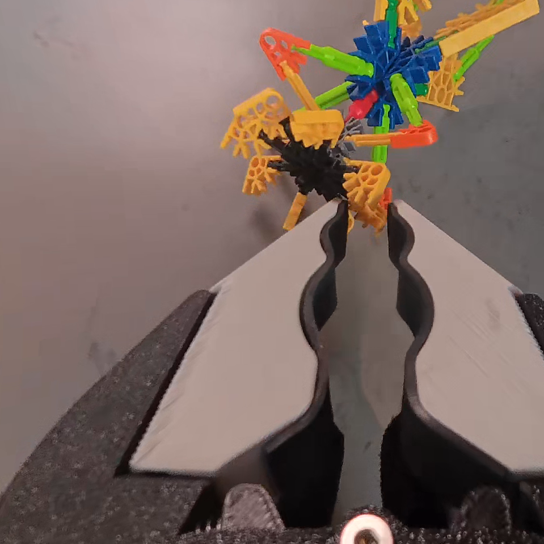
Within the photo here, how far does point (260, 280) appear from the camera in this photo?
4.06 inches

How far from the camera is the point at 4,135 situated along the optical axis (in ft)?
0.597

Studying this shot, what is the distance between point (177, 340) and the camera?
3.59 inches

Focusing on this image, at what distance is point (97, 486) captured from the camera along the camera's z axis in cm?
7.0

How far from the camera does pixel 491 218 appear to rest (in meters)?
0.184

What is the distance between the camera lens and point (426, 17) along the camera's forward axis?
0.225m
